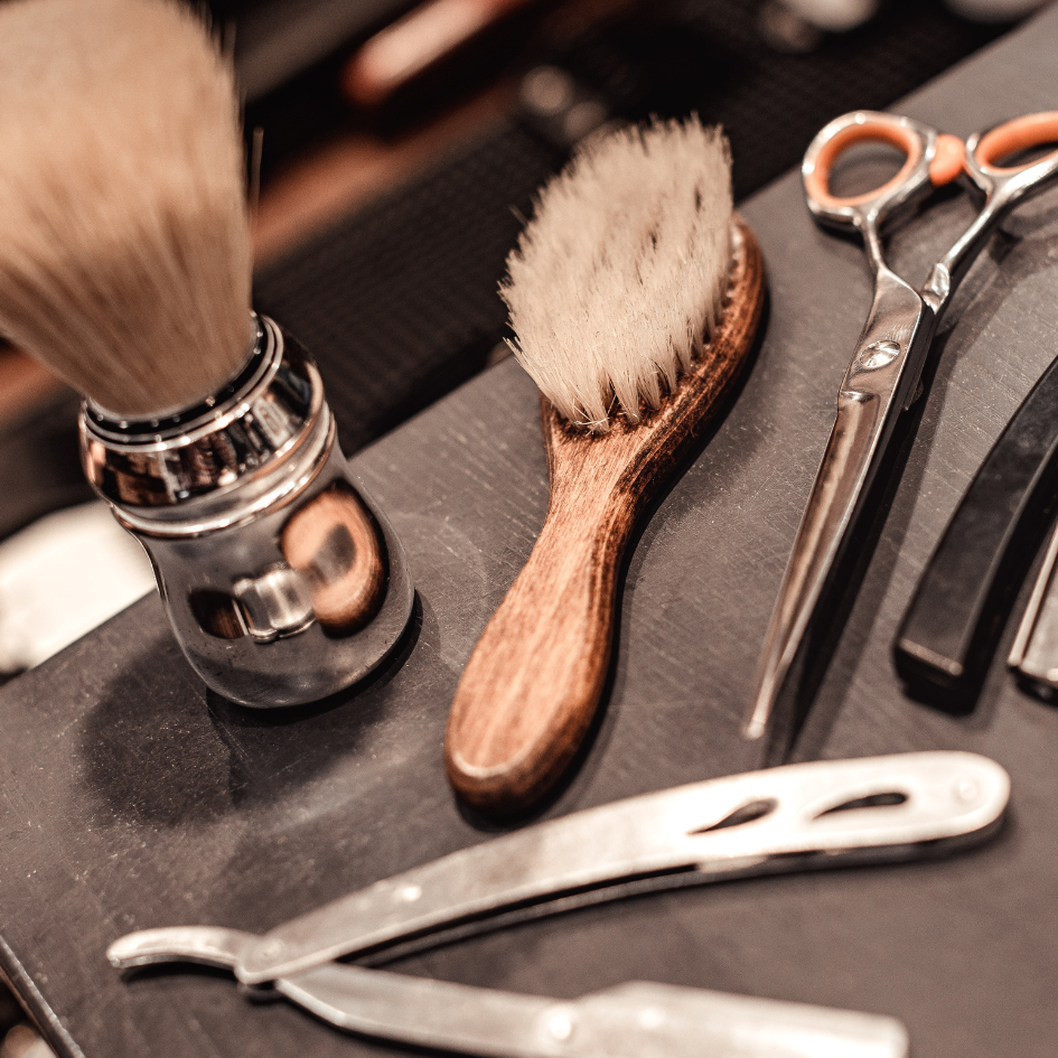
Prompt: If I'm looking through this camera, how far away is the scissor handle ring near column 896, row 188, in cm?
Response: Around 28.8 centimetres.

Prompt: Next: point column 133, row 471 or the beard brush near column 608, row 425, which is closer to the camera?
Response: Point column 133, row 471.

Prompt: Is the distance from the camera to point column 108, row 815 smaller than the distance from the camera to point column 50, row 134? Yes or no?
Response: No.

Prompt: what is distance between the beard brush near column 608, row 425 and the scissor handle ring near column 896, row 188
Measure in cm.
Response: Around 8.2 centimetres.

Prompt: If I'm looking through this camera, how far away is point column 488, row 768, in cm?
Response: Around 21.7 centimetres.

